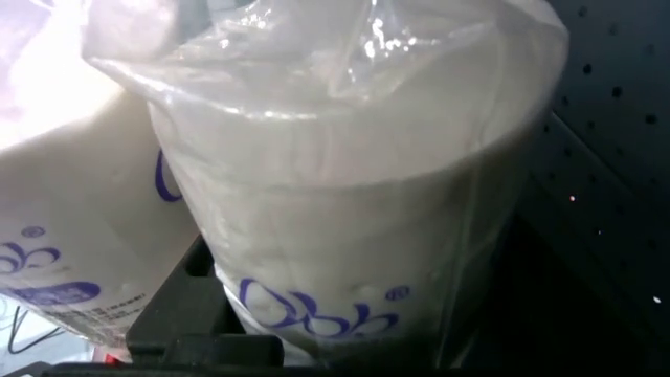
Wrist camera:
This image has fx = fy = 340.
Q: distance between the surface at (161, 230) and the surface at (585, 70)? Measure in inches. 11.9
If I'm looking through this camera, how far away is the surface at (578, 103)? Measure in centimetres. 25.6
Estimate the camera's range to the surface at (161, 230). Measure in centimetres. 11.0
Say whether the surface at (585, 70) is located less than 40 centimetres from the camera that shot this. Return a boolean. True
